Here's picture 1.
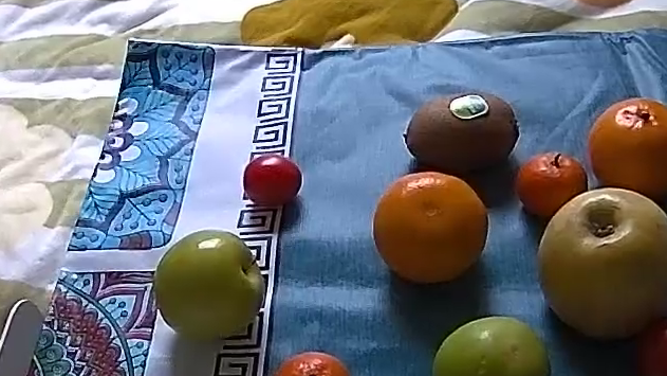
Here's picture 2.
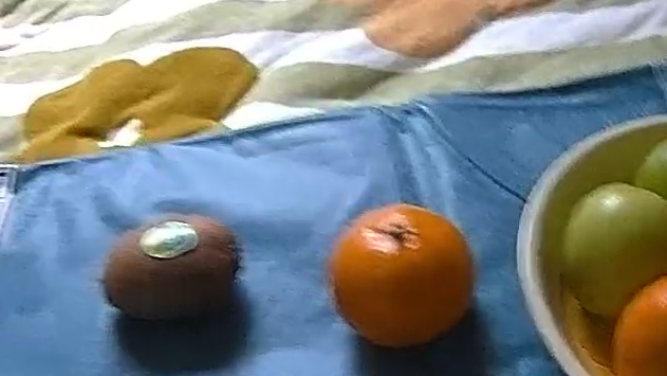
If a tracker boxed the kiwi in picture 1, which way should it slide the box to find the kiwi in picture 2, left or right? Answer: Left.
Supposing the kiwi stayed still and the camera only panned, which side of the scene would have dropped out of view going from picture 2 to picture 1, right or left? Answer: Right.
